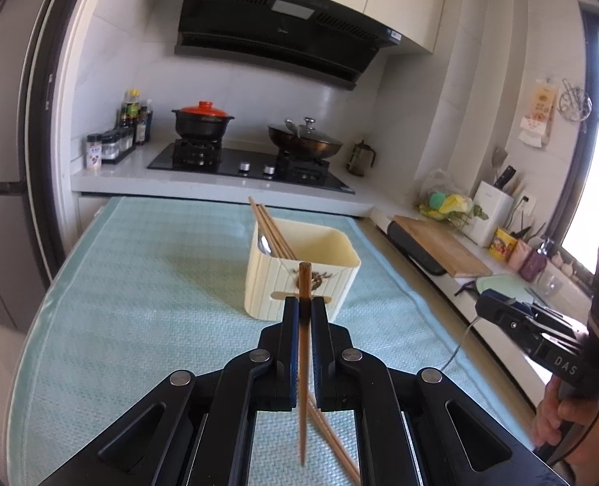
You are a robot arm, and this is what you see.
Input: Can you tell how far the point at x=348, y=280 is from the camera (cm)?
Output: About 37.2 centimeters
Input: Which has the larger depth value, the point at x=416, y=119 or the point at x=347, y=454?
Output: The point at x=416, y=119
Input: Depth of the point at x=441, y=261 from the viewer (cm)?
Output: About 59.3 centimeters
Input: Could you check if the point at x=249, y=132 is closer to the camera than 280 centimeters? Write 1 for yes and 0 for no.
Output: 1
